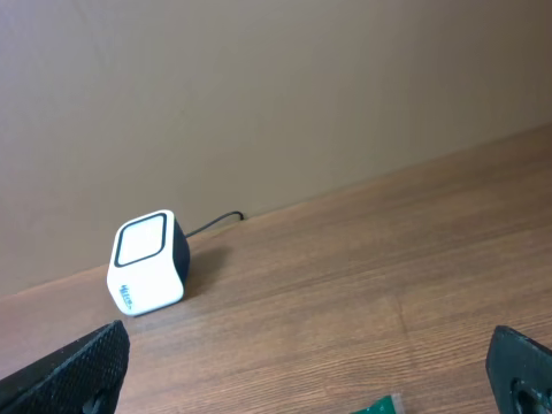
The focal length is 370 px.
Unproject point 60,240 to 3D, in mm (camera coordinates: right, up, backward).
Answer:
(-374, -59, -682)

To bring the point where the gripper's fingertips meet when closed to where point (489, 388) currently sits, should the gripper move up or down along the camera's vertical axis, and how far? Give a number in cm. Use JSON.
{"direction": "down", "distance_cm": 9.1}

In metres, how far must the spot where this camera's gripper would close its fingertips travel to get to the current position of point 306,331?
0.280

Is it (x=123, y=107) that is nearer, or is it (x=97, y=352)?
(x=97, y=352)

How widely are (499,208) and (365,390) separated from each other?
0.275 m

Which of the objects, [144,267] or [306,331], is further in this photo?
[144,267]

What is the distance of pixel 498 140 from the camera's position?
1.861 ft

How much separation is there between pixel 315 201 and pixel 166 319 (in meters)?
0.284

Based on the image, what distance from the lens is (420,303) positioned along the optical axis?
0.335m

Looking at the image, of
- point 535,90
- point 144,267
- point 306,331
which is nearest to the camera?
point 306,331

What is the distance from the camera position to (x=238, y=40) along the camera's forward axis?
529 millimetres

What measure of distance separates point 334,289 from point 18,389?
35.6 centimetres

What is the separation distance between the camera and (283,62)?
0.539m

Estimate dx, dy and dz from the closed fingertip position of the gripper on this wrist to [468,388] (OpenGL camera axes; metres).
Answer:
(0.127, -0.093, -0.156)

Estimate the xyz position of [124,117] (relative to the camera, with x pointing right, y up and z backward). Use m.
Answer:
(-0.227, 0.135, -0.583)

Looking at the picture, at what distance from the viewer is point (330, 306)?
1.242 feet

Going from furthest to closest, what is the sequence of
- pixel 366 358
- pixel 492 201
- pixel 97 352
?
pixel 492 201 → pixel 366 358 → pixel 97 352

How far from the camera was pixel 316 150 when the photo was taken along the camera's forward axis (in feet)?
1.952

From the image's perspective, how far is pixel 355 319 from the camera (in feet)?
1.145

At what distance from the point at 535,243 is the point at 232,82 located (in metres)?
0.439

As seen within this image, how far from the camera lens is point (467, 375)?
0.258 metres

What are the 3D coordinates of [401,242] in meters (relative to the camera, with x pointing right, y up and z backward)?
(0.149, -0.041, -0.429)

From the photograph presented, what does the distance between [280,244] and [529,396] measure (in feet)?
1.500

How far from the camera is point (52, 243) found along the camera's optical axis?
68.4 cm

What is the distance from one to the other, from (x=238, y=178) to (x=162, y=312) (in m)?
0.240

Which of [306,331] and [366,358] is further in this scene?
[306,331]

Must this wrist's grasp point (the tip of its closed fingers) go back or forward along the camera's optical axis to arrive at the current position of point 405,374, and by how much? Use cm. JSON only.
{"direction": "forward", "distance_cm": 18.4}
